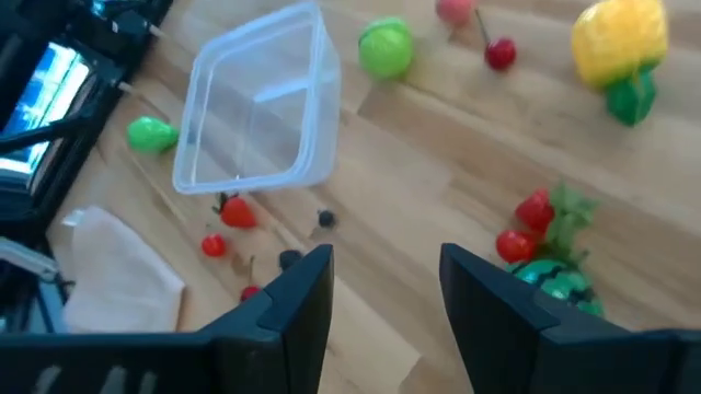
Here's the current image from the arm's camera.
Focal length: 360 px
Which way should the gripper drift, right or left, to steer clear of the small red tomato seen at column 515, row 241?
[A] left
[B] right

[A]

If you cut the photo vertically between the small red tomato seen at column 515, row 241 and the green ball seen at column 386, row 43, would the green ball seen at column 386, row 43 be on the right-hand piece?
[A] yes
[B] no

[B]

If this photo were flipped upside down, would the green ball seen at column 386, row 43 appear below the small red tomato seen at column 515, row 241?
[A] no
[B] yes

[B]

